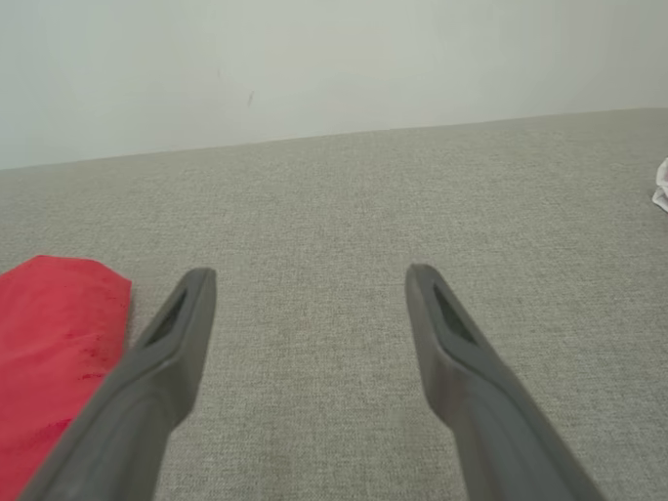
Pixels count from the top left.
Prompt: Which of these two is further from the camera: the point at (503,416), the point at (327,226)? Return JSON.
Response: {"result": "point at (327,226)"}

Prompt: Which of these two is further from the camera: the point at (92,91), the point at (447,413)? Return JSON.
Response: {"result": "point at (92,91)"}

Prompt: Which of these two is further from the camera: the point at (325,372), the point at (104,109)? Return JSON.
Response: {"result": "point at (104,109)"}

